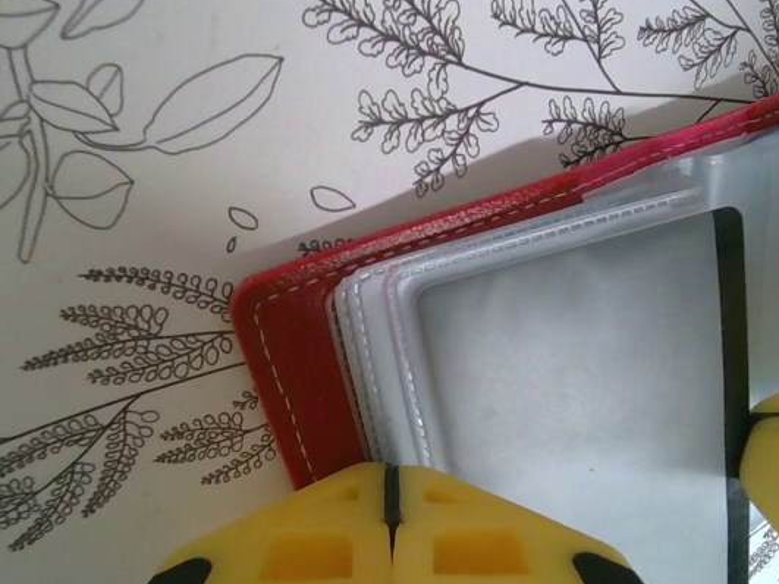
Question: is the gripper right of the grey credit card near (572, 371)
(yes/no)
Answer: No

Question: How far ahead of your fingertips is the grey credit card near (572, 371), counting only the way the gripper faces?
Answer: 1.3 cm

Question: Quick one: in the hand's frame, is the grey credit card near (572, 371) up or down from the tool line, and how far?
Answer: 1.5 cm up

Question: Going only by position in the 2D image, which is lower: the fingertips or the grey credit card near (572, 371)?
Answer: The fingertips

